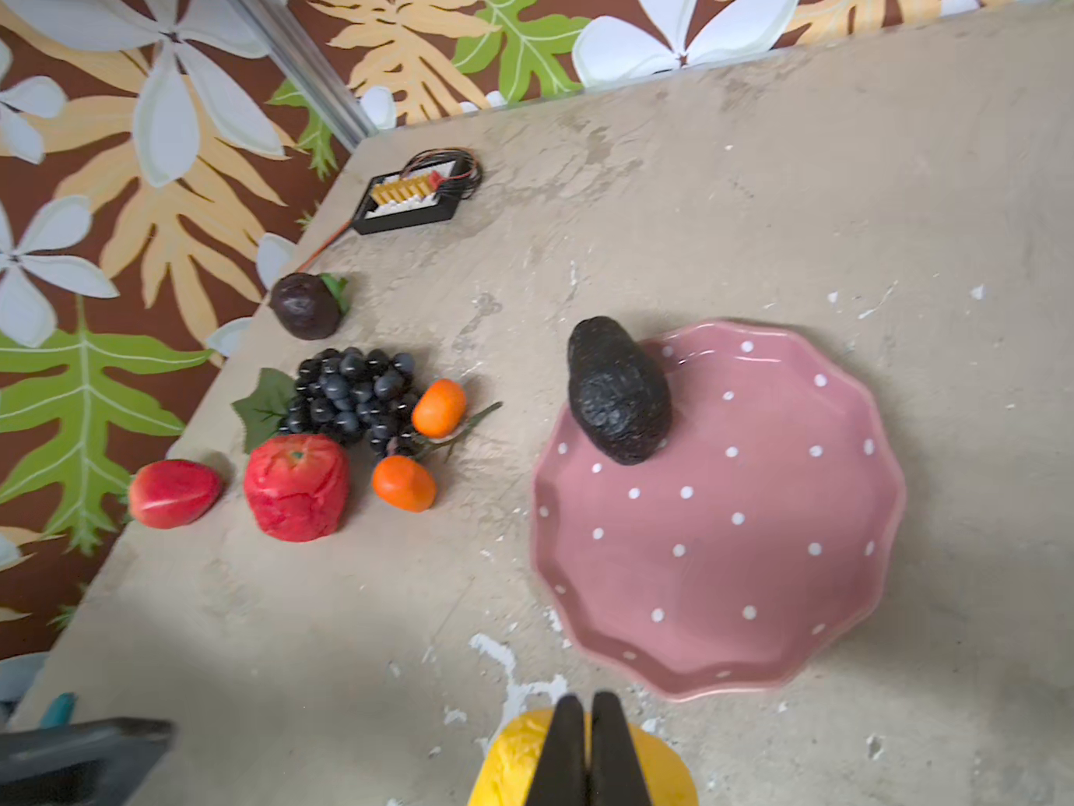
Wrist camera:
<question>Suppose a cable pulls the yellow plastic lemon and the dark bumpy plastic avocado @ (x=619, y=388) toward the lens at the same speed. Does the yellow plastic lemon arrive first?</question>
<answer>Yes</answer>
<question>Does reaching the yellow plastic lemon with the camera take a longer move than reaching the dark bumpy plastic avocado?</question>
<answer>No</answer>
